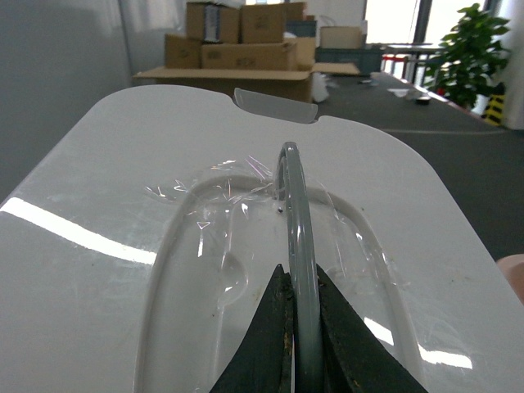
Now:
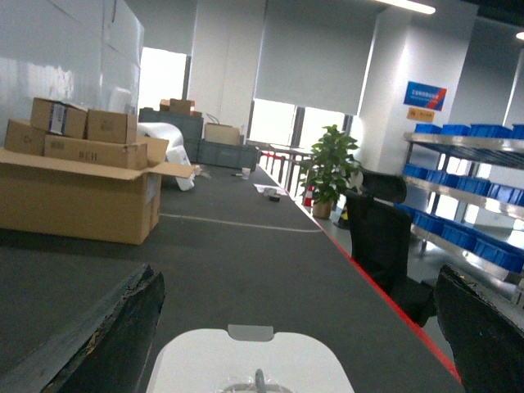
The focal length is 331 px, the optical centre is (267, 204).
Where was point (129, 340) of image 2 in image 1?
on the gripper
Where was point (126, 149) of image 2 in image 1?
[286, 47]
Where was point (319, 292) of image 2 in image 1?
out of view
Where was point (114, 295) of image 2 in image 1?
on the gripper
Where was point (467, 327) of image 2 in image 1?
on the gripper
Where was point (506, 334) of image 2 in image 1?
on the gripper
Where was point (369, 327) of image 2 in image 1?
out of view
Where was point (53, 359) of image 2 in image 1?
on the gripper
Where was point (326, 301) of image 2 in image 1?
out of view
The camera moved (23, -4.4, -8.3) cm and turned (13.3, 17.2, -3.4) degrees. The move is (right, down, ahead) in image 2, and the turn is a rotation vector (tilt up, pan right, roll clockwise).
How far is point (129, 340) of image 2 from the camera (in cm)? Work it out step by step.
Match in image 1: it moves with the camera, so can't triangulate
Estimated depth ≈ 8.0 cm
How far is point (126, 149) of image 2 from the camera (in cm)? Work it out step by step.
Match in image 1: (286, 47)
Lens distortion: small
Corrected for the turn = (286, 47) rotated by (-13.3, -17.2, 3.4) degrees = (194, 129)
Disparity in x = 194 - 126 = 68 px
Pixels from centre = 194 - 267 = -73 px
Depth = (focal length · move right - pixels from centre · move ahead) / disparity = (331 · 23 - (-73) · (-8.3)) / 68 = (7613 - 605.9) / 68 = 7007.1 / 68 = 103.0 cm
